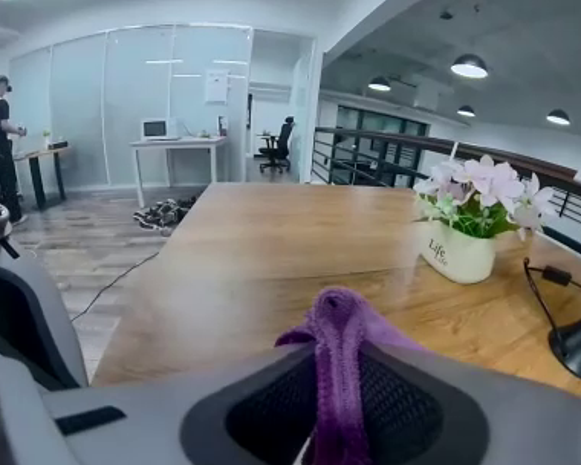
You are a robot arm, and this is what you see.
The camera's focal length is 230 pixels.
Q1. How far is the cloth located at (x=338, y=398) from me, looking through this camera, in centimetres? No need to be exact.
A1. 9 centimetres

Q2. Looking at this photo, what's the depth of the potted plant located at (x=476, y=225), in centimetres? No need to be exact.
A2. 26 centimetres

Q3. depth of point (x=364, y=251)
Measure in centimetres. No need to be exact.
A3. 37 centimetres

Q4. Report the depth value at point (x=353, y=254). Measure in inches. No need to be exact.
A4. 14 inches

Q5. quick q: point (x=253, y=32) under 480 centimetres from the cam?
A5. yes

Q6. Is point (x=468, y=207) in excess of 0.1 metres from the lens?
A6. yes

